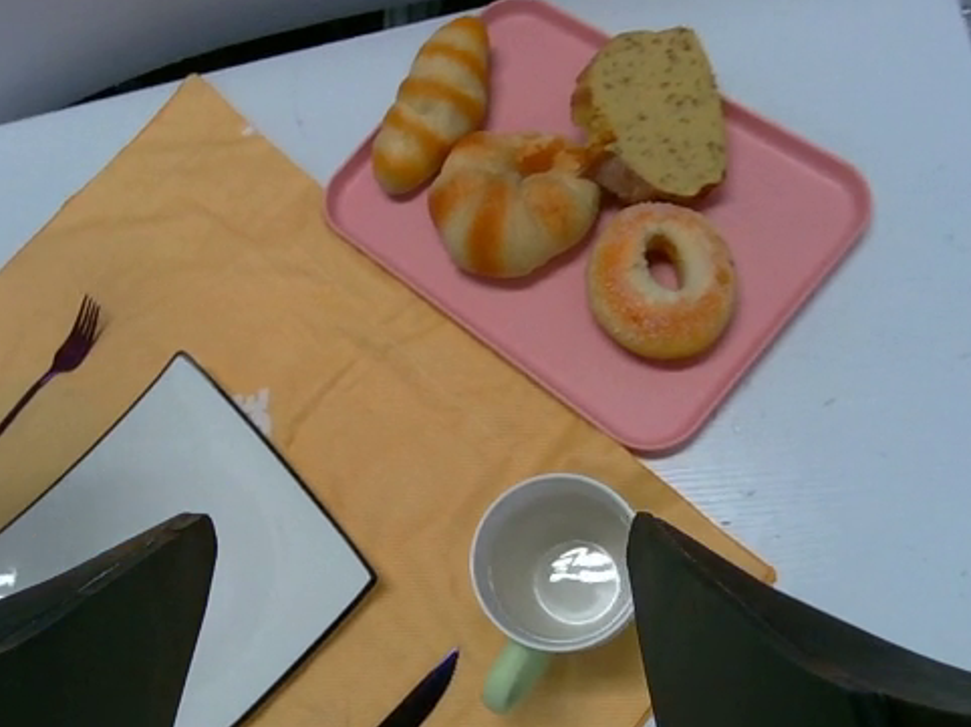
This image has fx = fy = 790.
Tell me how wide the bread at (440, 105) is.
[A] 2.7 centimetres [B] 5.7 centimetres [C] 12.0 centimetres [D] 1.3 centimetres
B
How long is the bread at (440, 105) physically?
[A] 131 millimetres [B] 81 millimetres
A
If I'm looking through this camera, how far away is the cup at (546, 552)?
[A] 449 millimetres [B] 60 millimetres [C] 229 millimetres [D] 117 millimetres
A
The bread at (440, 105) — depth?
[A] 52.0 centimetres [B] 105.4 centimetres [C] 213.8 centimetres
A
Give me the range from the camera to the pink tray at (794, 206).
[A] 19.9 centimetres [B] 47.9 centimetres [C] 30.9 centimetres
B
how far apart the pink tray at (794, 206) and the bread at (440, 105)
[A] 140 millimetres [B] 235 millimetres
B
